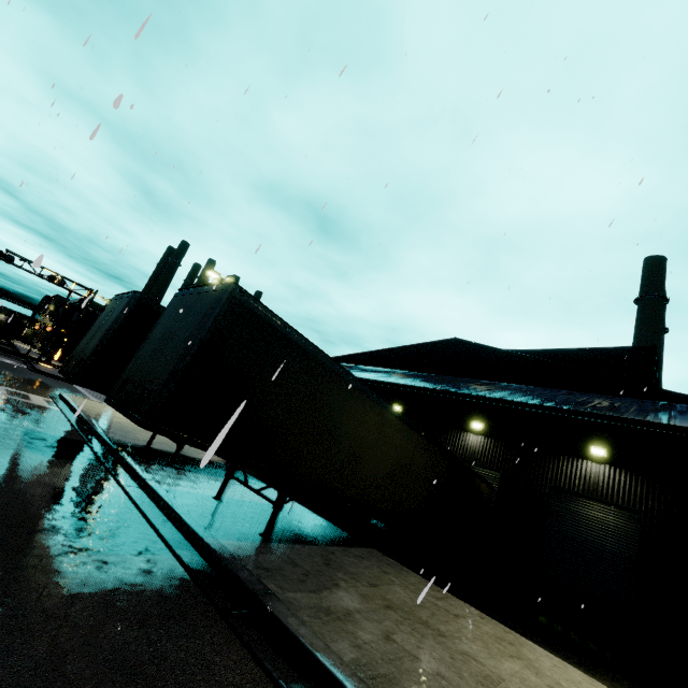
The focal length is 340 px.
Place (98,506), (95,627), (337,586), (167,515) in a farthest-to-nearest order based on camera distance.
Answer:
(167,515) > (98,506) > (337,586) > (95,627)

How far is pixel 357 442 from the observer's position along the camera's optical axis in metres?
8.93

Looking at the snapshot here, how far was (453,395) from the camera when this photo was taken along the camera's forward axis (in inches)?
496

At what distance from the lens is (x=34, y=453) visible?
8.25 m

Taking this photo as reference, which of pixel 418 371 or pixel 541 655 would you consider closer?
pixel 541 655

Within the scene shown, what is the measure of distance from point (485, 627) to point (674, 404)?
11938 millimetres

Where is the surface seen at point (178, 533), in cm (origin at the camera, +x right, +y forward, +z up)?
(-308, 642, -354)

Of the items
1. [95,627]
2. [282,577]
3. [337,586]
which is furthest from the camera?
[337,586]

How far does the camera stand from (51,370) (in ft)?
102

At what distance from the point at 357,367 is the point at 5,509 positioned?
18.7 meters

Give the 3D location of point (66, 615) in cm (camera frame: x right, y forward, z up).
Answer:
(-290, 358, -283)

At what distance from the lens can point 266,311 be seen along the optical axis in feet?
22.4

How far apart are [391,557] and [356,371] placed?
9.33 m

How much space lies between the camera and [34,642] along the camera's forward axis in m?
3.14

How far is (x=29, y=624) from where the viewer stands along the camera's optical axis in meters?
3.31

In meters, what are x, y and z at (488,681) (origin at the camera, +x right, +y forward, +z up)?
(1.99, 4.73, -4.63)

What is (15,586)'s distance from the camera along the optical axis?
12.3 ft

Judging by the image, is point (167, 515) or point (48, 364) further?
point (48, 364)

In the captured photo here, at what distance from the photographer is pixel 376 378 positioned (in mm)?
15703

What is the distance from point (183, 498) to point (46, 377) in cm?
2636

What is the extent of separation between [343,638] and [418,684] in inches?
39.6

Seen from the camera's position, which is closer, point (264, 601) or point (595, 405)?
point (264, 601)

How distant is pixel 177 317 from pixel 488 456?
15.5 m
